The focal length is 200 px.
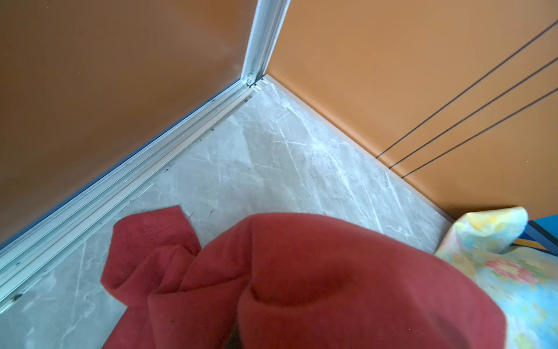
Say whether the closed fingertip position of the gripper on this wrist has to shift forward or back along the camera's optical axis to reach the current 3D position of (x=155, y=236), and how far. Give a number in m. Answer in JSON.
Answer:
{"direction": "forward", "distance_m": 0.115}

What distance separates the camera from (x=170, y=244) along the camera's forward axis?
8.26 inches

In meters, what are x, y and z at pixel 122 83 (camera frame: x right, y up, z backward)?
(-0.165, 0.089, -0.213)

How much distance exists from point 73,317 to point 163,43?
0.873ft

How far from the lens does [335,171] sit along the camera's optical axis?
362 mm

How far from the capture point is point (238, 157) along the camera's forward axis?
0.993ft

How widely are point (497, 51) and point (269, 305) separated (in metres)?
0.420

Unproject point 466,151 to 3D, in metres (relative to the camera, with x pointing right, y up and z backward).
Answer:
(0.358, 0.035, -0.360)

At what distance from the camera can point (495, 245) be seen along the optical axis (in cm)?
37.1

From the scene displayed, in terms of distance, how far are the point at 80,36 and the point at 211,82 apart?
209mm

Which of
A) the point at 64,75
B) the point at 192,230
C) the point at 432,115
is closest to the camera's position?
the point at 64,75

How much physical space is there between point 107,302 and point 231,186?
16.3 centimetres

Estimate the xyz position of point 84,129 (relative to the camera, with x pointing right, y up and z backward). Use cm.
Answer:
(-20.0, 4.2, -20.7)

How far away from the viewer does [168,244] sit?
0.686 ft

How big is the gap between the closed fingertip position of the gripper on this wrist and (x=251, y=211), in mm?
177

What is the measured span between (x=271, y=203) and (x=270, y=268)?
0.638 feet

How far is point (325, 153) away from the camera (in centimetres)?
37.7

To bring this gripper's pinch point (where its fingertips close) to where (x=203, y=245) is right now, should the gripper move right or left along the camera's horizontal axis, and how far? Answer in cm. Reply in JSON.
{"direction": "left", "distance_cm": 8.2}

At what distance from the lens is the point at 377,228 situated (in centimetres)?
33.4

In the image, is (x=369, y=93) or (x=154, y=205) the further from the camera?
(x=369, y=93)

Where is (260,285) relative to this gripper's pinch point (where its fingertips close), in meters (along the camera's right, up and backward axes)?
(-0.005, 0.005, 0.010)

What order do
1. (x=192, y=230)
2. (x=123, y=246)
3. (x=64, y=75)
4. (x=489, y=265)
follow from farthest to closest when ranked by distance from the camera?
1. (x=489, y=265)
2. (x=192, y=230)
3. (x=123, y=246)
4. (x=64, y=75)

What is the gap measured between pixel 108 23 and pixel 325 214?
32.3 centimetres

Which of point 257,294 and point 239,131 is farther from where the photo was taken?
point 239,131

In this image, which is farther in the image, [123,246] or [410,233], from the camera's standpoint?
[410,233]

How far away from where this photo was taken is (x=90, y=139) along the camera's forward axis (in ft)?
0.719

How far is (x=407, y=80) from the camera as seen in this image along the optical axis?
338 mm
